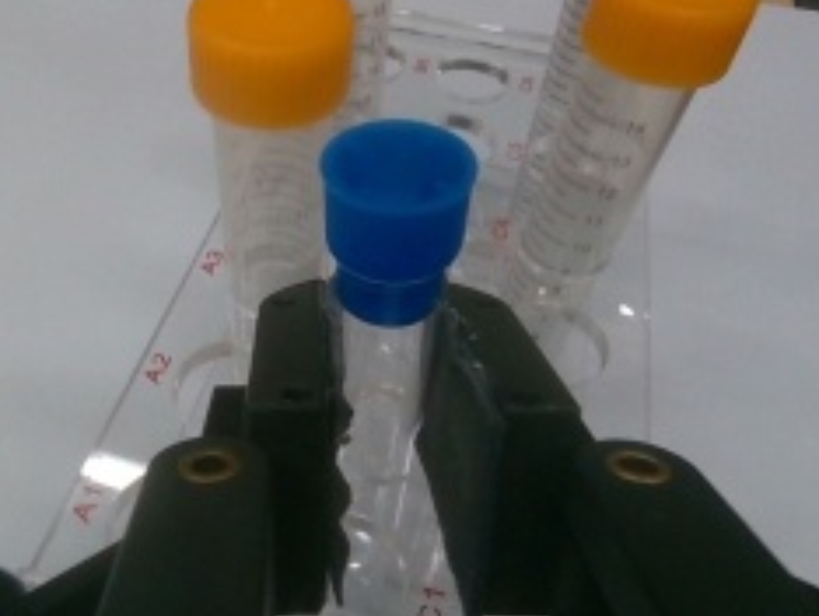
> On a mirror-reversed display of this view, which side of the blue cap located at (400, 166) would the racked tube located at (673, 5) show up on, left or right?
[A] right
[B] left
B
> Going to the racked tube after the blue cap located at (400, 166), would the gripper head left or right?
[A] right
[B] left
A
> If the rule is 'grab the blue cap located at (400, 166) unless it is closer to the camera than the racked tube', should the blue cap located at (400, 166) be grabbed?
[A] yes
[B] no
B
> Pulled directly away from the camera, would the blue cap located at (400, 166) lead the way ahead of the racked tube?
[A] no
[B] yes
A
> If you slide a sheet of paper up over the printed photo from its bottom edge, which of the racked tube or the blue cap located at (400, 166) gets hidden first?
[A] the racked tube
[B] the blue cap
B
